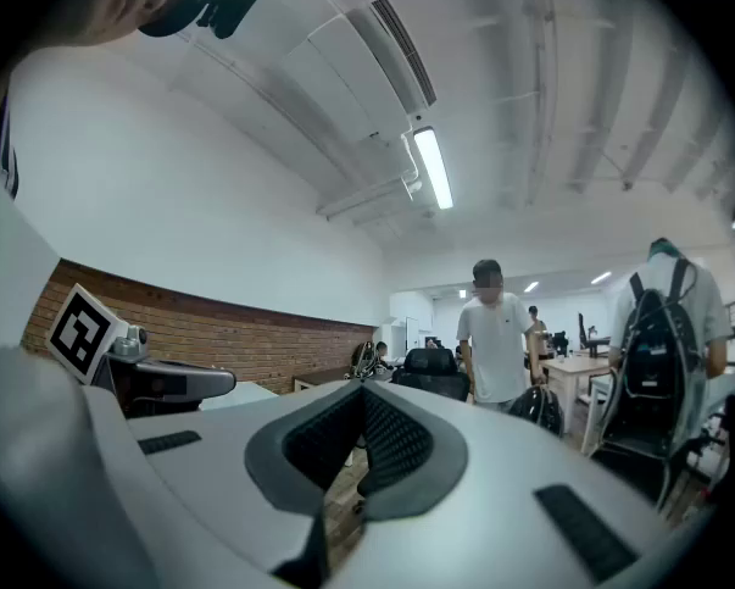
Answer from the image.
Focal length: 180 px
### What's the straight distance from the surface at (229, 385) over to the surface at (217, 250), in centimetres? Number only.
151

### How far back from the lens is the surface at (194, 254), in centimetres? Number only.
101

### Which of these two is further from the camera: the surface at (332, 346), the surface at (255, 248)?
surface at (332, 346)

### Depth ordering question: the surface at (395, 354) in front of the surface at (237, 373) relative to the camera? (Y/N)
N

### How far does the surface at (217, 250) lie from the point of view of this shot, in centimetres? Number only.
117

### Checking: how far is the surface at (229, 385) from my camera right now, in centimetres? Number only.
15

